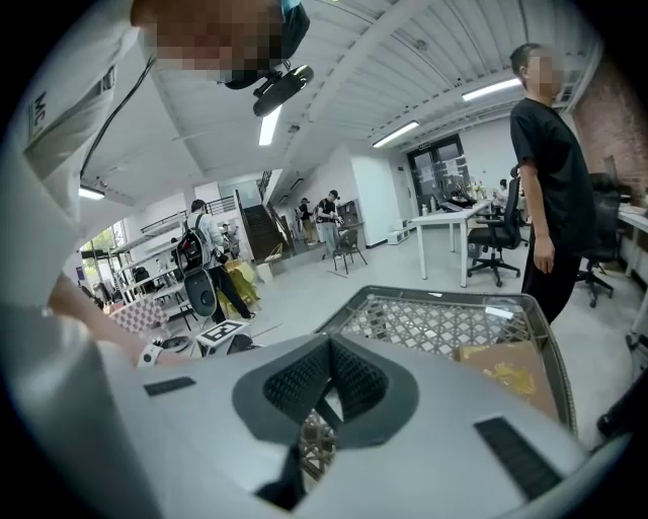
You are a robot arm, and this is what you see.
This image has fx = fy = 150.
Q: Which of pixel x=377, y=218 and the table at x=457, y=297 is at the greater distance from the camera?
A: That would be pixel x=377, y=218.
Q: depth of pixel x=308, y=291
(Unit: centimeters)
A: About 236.9 cm.
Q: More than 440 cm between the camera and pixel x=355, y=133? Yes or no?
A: No
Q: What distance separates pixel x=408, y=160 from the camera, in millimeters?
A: 4469 mm, roughly.
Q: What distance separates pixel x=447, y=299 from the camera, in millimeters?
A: The camera is 411 mm from pixel x=447, y=299.
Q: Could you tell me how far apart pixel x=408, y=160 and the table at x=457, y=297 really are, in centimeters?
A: The distance is about 587.0 cm.
